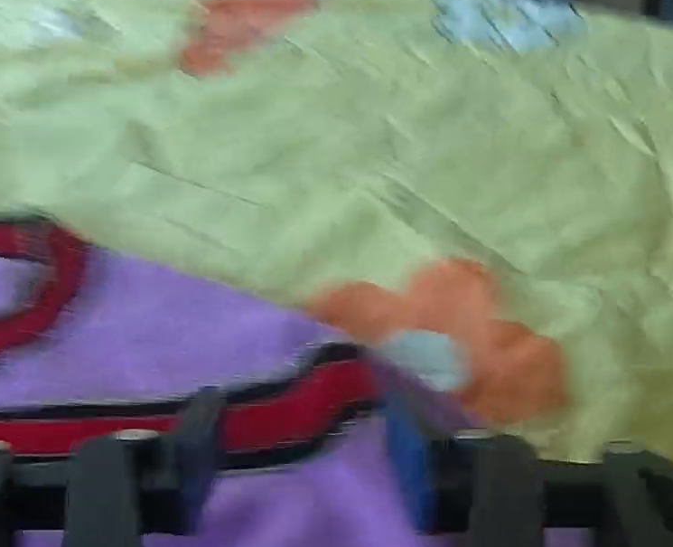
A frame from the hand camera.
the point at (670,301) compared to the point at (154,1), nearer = The point at (670,301).
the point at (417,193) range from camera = 29.5 cm.
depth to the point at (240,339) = 22.7 cm.
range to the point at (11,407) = 20.8 cm.
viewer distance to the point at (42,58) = 44.8 cm.
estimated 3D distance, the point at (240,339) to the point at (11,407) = 8.4 cm.
